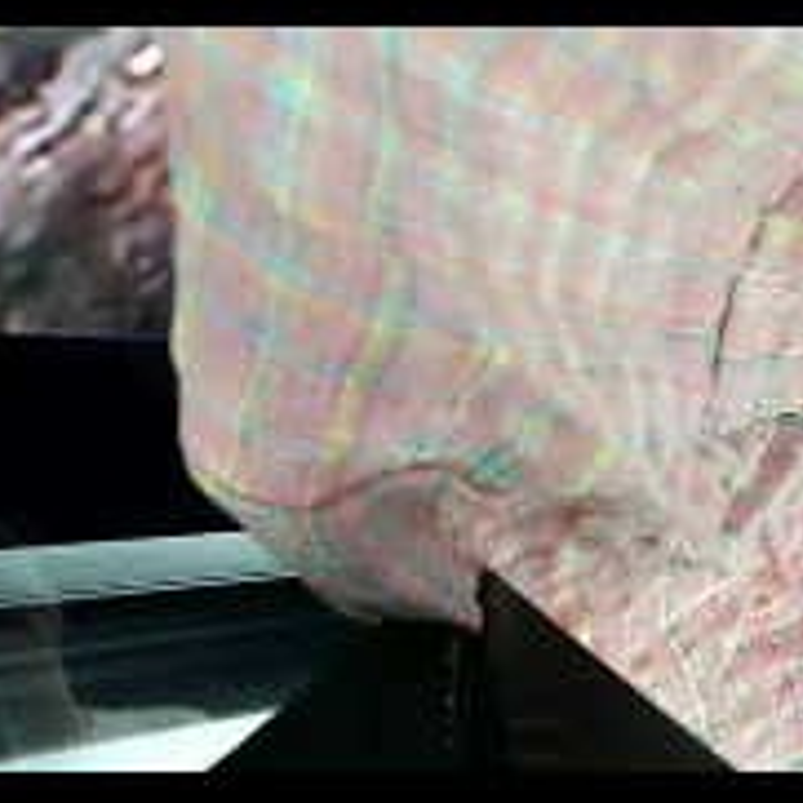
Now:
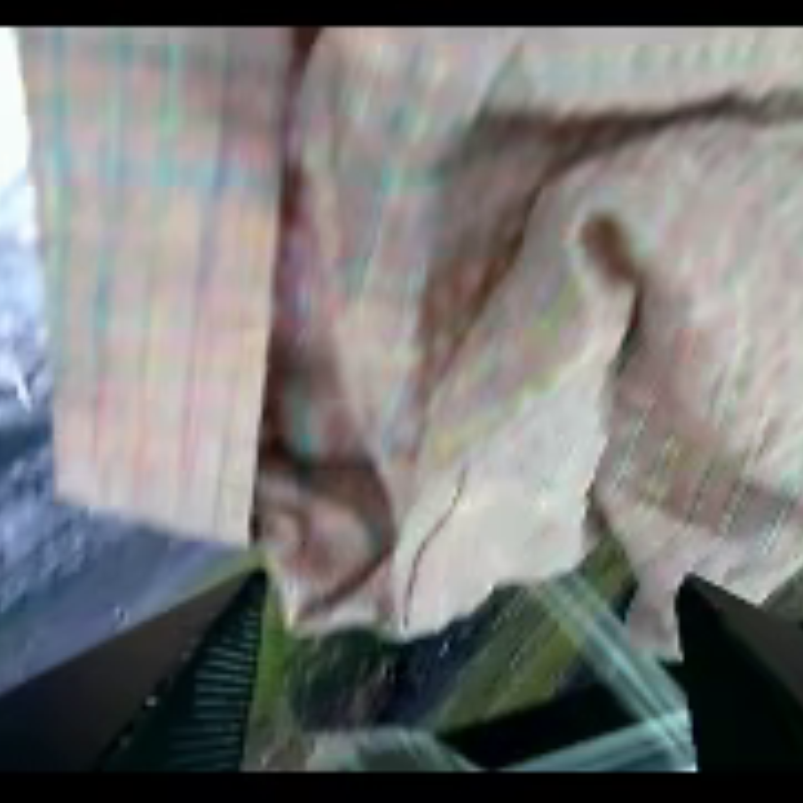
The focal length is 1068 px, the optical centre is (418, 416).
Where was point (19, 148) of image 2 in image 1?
out of view
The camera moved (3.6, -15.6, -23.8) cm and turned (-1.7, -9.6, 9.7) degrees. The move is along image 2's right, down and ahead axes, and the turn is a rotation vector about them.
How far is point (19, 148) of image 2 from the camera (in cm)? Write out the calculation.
Same point in image 1: out of view, so can't triangulate
Depth by eye ~ 20.0 cm
